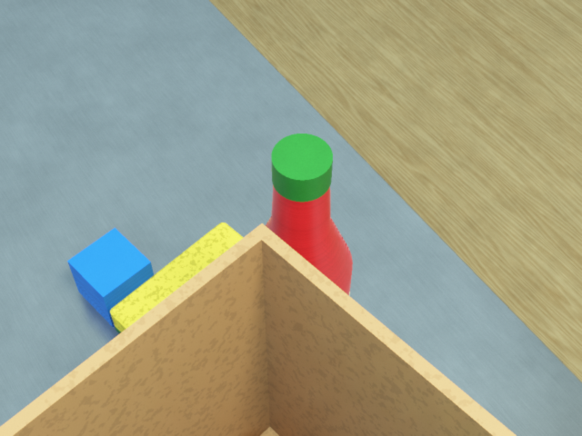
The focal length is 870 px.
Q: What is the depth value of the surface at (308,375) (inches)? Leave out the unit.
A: 18.3
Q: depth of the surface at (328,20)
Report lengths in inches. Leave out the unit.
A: 87.6
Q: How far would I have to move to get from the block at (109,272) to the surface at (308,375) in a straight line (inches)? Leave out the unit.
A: 7.9
